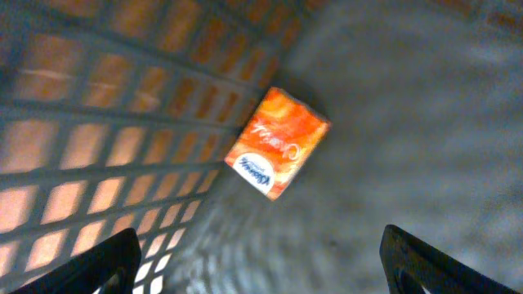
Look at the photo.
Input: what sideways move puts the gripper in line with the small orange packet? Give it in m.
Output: 0.019 m to the right, approximately.
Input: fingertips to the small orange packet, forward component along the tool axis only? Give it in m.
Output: Around 0.120 m forward.
